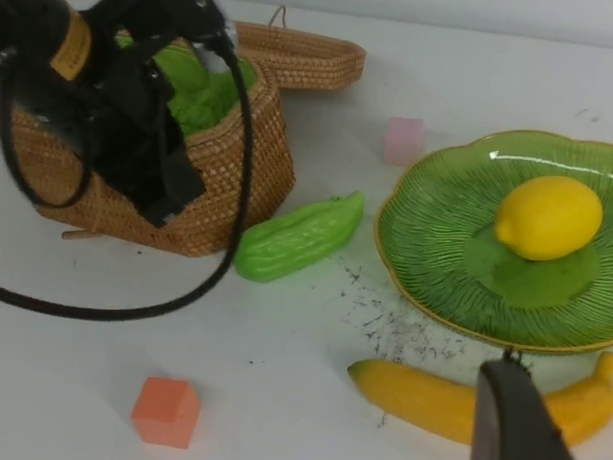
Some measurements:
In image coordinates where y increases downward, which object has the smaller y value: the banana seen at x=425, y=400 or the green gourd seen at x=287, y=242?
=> the green gourd
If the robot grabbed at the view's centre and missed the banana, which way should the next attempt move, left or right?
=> right
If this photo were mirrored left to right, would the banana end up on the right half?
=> no
